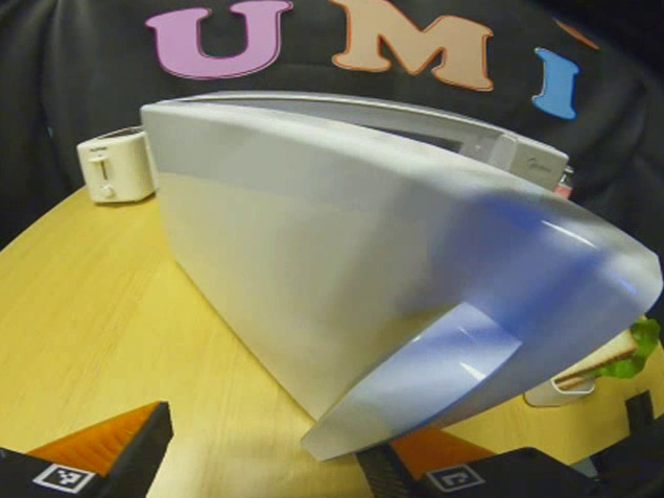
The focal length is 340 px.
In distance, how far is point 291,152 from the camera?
12.0 cm

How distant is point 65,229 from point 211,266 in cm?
37.2

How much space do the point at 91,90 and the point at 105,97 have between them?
1.83 inches

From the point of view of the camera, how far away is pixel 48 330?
24.8 cm

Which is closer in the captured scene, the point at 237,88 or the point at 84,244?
the point at 84,244

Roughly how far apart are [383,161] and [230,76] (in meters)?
0.669

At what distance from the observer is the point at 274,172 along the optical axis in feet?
0.437

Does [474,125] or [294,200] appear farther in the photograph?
[474,125]

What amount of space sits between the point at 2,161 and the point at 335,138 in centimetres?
76.8

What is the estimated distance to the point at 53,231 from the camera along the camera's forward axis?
1.328 feet

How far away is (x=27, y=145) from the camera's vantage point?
1.597ft

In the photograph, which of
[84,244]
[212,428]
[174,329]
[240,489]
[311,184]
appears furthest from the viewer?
[84,244]

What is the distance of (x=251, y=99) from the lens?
0.281 m

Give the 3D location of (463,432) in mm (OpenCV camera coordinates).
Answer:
(126, 173, 236)

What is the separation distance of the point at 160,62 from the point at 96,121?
0.719 feet

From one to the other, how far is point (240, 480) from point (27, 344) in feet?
0.896

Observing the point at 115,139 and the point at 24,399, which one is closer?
the point at 24,399

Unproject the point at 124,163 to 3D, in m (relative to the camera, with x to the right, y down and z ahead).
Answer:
(-0.338, -0.180, 0.471)

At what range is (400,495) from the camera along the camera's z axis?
7.4 centimetres

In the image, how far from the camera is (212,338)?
0.939 ft

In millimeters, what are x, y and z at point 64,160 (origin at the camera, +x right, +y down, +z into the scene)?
(-629, -282, 598)

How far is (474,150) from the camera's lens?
33.1 centimetres

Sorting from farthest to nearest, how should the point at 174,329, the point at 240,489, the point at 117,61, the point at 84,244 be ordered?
the point at 117,61 > the point at 84,244 > the point at 174,329 > the point at 240,489
